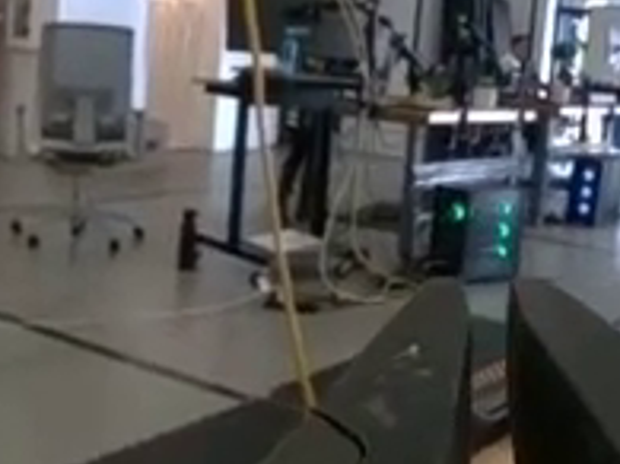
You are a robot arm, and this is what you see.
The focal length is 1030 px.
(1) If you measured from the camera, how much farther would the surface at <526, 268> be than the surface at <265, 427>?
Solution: 1.80 m.
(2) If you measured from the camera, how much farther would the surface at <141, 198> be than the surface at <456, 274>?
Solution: 0.94 m.
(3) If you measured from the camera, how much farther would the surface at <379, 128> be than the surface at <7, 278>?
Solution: 0.68 m.
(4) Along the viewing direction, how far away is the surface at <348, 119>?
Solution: 4.80 m.
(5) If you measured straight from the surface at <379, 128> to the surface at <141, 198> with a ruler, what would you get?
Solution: 1.41 m.
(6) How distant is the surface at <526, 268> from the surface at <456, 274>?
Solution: 0.36 m.
